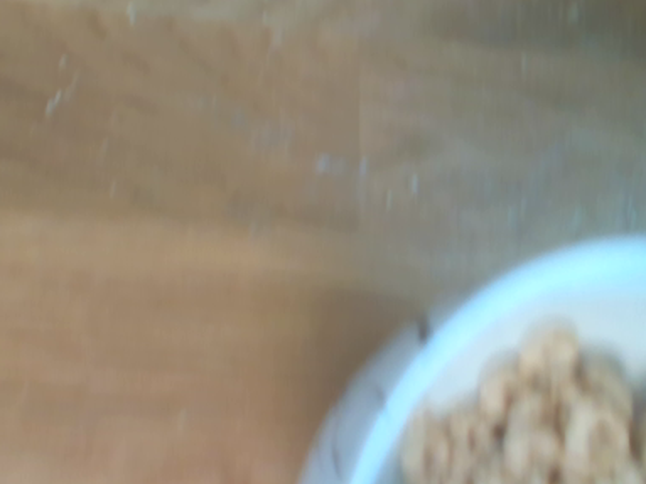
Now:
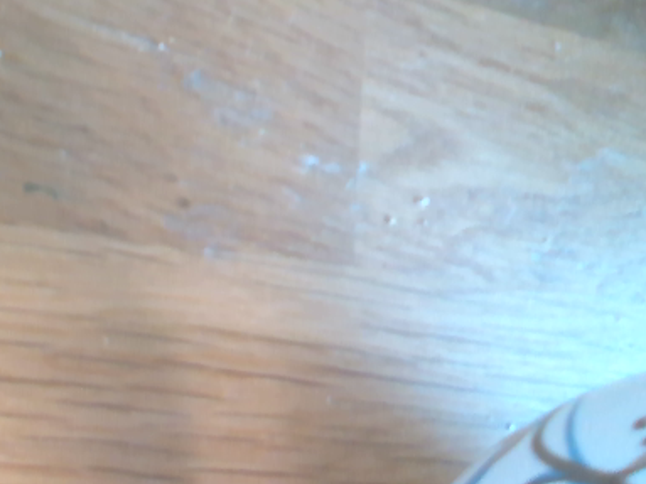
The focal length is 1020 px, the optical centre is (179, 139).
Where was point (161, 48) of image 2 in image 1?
[213, 102]
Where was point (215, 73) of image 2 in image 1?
[251, 113]
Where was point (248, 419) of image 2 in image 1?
[288, 326]
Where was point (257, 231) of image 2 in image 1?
[287, 210]
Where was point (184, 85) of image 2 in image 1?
[231, 123]
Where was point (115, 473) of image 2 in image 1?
[201, 357]
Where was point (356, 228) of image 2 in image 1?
[361, 203]
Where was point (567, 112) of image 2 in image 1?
[535, 109]
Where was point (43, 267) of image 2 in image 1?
[147, 239]
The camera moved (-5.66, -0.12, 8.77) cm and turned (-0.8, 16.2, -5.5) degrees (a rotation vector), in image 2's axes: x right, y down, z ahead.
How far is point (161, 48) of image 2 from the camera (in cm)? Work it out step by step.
Match in image 1: (213, 102)
Lens distortion: small
Corrected for the turn = (213, 102) rotated by (0.8, -16.2, 5.5) degrees = (-76, 76)
Parallax in x = -76 - 161 = -237 px
Pixels from centre = -76 - 179 = -255 px
Depth = (focal length * move right - pixels from centre * move ahead) / parallax = (1020 * (-5.66) - (-255) * 8.77) / (-237) = (-5773.2 - (-2236.35)) / (-237) = -3536.85 / (-237) = 14.9 cm
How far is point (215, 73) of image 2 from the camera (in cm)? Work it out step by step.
Match in image 1: (251, 113)
Lens distortion: small
Corrected for the turn = (251, 113) rotated by (0.8, -16.2, 5.5) degrees = (-37, 91)
Parallax in x = -37 - 215 = -252 px
Pixels from centre = -37 - 179 = -216 px
Depth = (focal length * move right - pixels from centre * move ahead) / parallax = (1020 * (-5.66) - (-216) * 8.77) / (-252) = (-5773.2 - (-1894.32)) / (-252) = -3878.88 / (-252) = 15.4 cm
